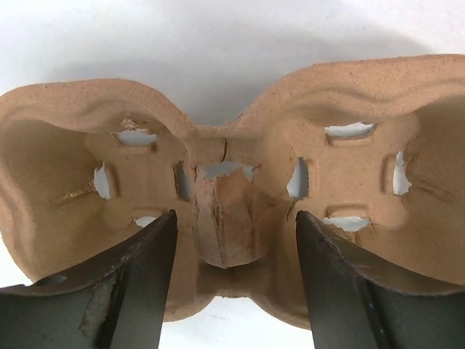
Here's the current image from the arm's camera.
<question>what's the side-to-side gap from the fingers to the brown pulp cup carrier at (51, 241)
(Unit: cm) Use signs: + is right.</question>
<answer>-8.4</answer>
